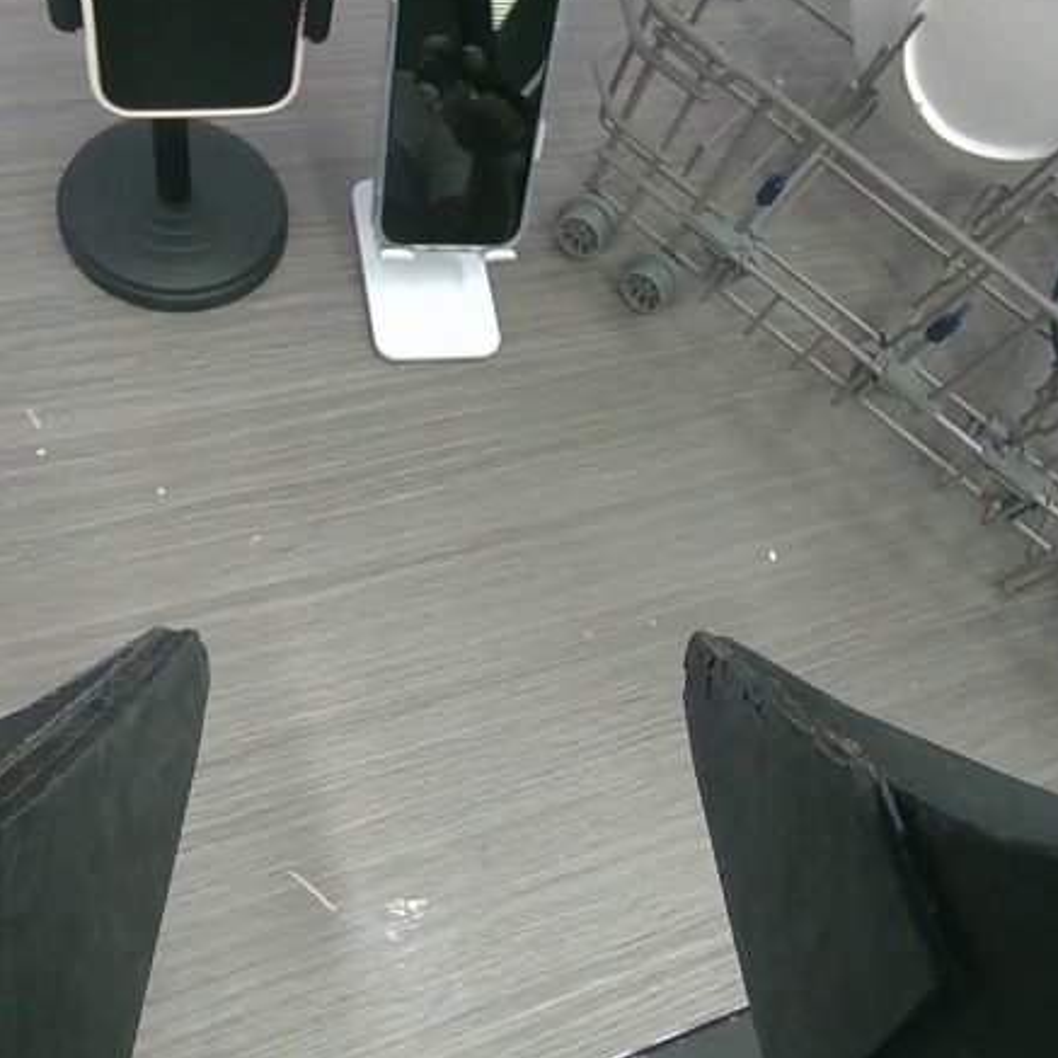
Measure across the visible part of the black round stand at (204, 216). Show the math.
True span ≈ 10.8 cm
Edge pixels: (59, 216), (286, 216)
Apparent span = 286 − 59 = 227 px
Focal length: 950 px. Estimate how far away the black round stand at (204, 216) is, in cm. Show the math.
Distance from the camera = focal length × true span / apparent span = 950 × 10.8 / 227 = 45.2 cm
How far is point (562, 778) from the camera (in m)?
0.426
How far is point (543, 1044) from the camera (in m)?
0.386
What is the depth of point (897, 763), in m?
0.090
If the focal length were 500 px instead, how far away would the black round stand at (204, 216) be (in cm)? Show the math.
Distance from the camera = focal length × true span / apparent span = 500 × 10.8 / 227 = 23.8 cm
